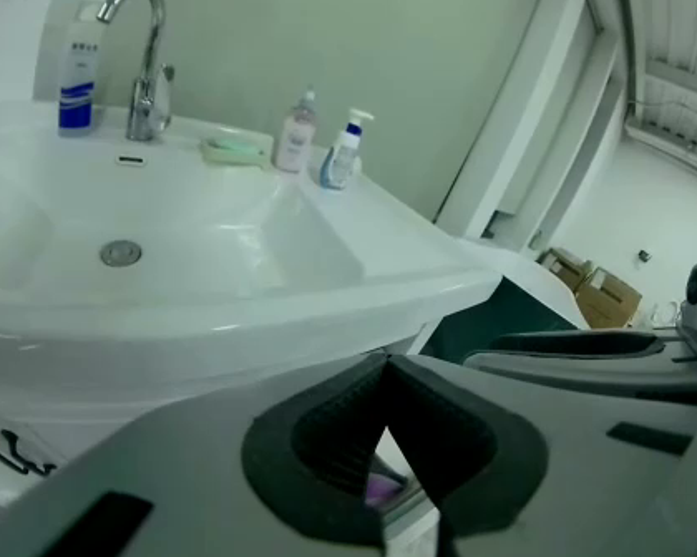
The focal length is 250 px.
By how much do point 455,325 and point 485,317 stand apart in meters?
0.165

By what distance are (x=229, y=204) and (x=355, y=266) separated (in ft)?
0.954

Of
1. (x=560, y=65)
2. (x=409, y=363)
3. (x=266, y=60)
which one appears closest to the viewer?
(x=409, y=363)

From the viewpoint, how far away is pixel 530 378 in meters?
0.083

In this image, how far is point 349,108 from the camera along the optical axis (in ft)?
2.333

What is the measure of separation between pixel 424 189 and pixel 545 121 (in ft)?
3.807

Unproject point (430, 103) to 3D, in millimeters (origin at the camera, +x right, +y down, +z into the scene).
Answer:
(320, -702, 817)

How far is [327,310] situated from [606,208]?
432.0 centimetres

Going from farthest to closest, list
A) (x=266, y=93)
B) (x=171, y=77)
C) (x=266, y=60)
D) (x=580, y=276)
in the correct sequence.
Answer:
1. (x=580, y=276)
2. (x=266, y=93)
3. (x=266, y=60)
4. (x=171, y=77)

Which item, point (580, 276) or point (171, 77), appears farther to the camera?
point (580, 276)

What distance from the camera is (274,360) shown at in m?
0.180

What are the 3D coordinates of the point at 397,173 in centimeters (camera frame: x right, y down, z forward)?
(20.6, -45.2, 99.7)

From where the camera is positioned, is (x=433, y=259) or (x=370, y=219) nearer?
(x=433, y=259)

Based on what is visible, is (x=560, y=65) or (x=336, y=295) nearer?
(x=336, y=295)

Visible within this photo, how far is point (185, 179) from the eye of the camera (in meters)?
0.376

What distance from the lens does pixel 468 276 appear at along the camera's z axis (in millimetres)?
300

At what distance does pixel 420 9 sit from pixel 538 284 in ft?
4.773

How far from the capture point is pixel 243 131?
1.518ft

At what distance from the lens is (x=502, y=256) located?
1.374 meters

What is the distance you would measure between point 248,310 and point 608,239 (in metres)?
4.363

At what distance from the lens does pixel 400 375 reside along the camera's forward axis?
0.098 metres

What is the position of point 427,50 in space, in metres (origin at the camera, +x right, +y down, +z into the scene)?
(0.266, -0.819, 0.646)

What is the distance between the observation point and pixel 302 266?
380mm
